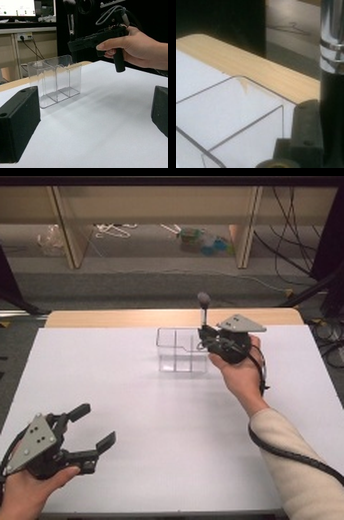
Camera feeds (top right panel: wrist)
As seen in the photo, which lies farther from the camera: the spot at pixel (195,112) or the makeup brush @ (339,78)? The spot at pixel (195,112).
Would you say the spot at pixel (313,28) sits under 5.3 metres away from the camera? Yes.
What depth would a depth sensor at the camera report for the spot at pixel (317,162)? 0.071 metres.
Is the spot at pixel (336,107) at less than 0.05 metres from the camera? No.
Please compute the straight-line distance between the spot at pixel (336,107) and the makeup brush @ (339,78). 0.011 metres.
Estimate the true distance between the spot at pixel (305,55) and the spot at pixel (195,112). 1.804 metres.
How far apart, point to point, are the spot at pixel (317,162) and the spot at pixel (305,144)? 0.005 metres.
